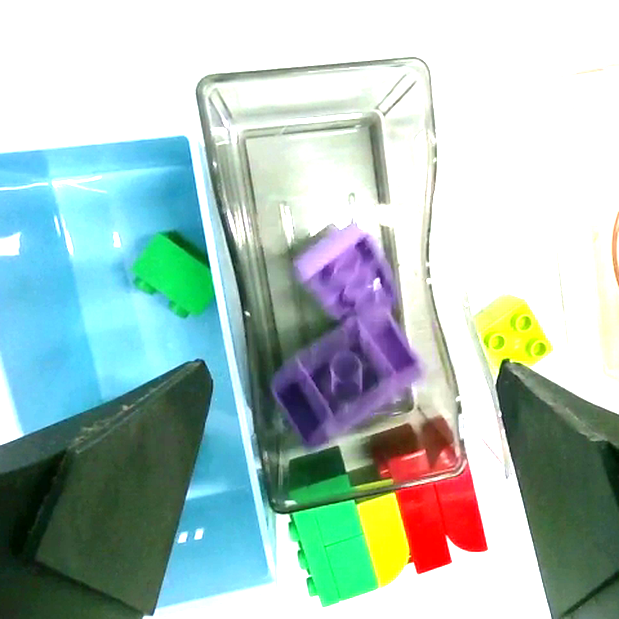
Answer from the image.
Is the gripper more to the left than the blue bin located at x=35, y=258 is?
No
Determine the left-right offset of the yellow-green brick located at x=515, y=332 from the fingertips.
Right by 0.075 meters
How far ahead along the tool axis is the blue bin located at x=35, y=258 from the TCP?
0.057 meters
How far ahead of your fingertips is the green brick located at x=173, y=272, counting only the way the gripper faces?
0.058 meters
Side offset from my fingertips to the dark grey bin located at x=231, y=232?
Left by 0.047 meters
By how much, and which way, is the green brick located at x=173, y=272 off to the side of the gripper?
Left by 0.072 meters
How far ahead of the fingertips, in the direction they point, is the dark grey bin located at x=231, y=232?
0.064 meters
